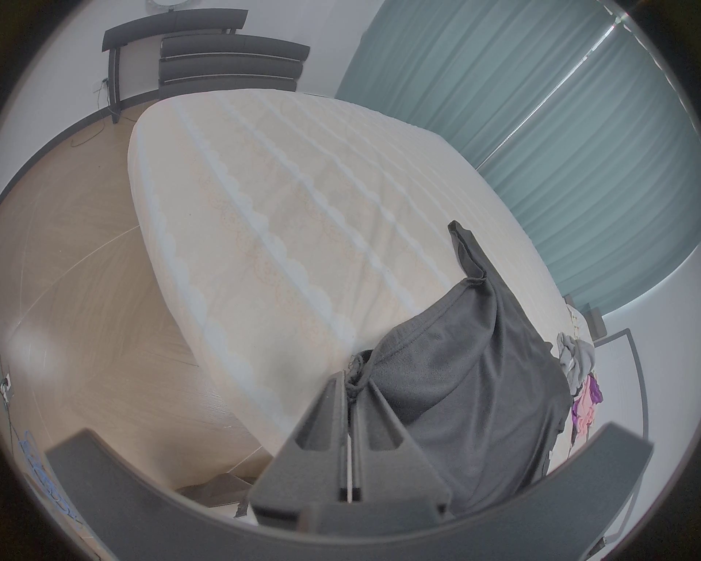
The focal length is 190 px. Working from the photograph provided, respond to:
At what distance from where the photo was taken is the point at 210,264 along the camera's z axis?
0.397 ft

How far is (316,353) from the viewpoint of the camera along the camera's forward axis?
12.7cm

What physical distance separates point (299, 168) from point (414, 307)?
205 mm

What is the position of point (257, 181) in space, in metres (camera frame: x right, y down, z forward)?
(-0.094, -0.101, 0.168)

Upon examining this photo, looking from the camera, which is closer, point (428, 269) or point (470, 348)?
point (470, 348)

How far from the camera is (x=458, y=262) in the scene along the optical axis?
26.4 centimetres

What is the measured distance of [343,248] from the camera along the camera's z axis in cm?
17.8

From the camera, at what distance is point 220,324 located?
0.11 m

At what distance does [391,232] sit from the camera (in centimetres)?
22.0

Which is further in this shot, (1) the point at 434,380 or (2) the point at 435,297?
(2) the point at 435,297

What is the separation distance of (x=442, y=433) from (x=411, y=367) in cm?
7.4

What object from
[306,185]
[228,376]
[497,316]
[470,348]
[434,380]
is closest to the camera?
[228,376]

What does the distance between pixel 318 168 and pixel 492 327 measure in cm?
28.1

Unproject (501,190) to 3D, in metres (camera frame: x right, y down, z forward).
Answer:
(1.178, -0.699, 1.132)

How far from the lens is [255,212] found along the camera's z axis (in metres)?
0.15

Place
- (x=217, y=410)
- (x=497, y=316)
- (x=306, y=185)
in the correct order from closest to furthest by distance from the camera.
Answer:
(x=306, y=185)
(x=497, y=316)
(x=217, y=410)

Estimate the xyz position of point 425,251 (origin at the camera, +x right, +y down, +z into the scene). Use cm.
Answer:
(9.9, -3.7, 23.5)

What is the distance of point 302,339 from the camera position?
12.8cm

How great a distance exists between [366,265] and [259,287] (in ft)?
0.32

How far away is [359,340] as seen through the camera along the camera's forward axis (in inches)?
5.68

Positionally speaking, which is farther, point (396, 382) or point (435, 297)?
point (435, 297)

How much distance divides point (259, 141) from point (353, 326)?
0.25 meters

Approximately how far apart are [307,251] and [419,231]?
16.8cm
